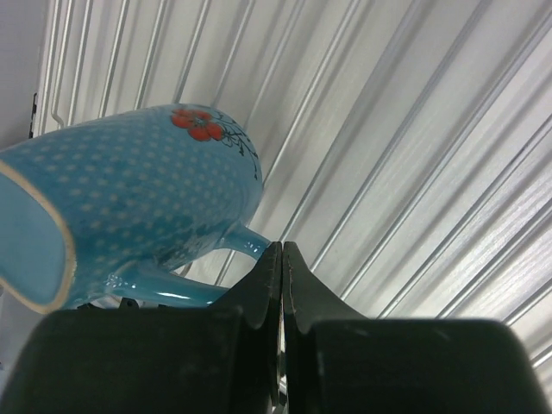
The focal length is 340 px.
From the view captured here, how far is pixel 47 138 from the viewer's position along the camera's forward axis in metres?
0.11

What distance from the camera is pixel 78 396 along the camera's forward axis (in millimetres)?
29

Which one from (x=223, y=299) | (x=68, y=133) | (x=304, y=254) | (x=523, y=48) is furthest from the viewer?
(x=304, y=254)

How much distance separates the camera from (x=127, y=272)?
11.5 cm

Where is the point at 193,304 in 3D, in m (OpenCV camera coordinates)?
(-0.030, 0.033, 0.117)

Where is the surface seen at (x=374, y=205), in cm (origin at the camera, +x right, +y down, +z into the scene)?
(6.0, -0.1, 21.5)

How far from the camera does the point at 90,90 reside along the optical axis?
0.27 metres

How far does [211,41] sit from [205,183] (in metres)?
0.13

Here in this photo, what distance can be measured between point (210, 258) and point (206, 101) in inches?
4.87

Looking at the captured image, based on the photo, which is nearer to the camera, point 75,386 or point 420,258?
point 75,386

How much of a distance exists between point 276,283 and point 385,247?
0.465 feet

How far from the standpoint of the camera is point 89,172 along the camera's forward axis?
108 mm

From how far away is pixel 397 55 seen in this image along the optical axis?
183mm

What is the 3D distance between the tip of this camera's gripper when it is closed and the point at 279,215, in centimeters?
9.3

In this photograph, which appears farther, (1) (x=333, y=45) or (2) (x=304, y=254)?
(2) (x=304, y=254)

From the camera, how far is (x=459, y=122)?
183 millimetres

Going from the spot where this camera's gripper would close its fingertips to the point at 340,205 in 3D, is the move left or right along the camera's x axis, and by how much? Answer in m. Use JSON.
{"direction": "right", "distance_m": 0.039}

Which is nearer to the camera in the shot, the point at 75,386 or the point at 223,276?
the point at 75,386

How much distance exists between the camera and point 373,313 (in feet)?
0.78

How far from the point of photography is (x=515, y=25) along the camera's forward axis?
16.1 cm

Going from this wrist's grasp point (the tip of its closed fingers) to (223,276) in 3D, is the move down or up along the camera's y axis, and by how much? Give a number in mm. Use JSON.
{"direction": "down", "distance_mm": 38}

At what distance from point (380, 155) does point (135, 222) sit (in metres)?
0.15

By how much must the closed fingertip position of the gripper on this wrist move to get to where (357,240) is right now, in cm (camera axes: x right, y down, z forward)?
(5.1, 0.3, 7.7)

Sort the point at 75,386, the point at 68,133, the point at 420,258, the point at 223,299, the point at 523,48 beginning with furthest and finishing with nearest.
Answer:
the point at 420,258 > the point at 523,48 > the point at 68,133 > the point at 223,299 > the point at 75,386

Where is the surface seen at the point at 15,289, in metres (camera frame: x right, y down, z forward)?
(-0.093, 0.029, 0.117)

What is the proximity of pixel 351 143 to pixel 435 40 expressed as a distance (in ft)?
0.23
